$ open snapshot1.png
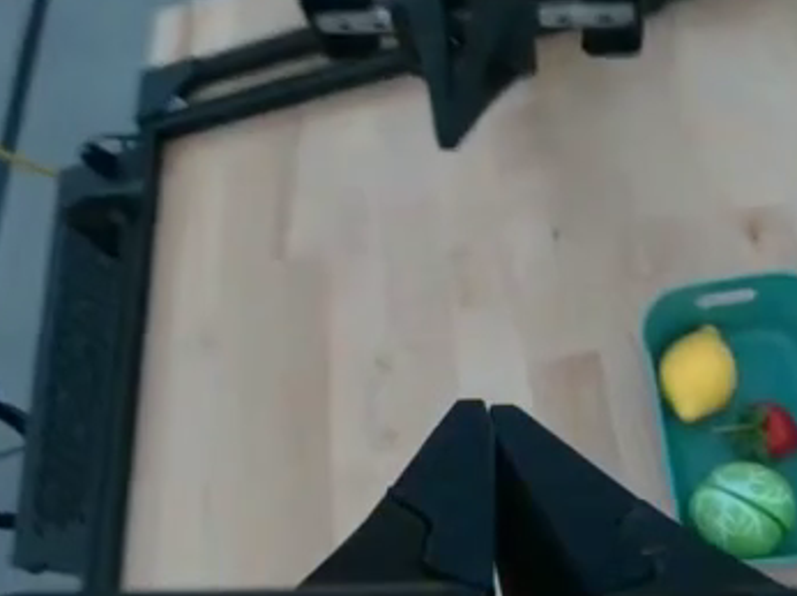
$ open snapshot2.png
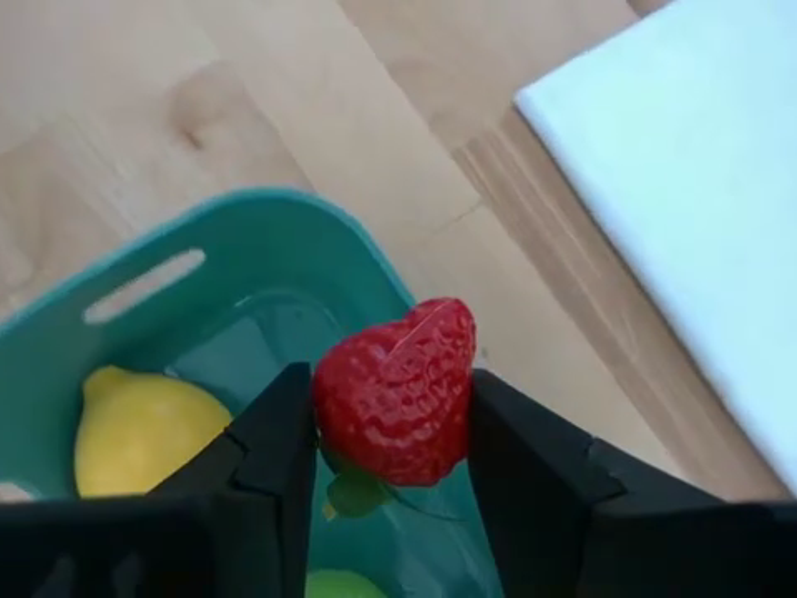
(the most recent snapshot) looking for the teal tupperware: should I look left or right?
left
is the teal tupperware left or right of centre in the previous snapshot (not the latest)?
right
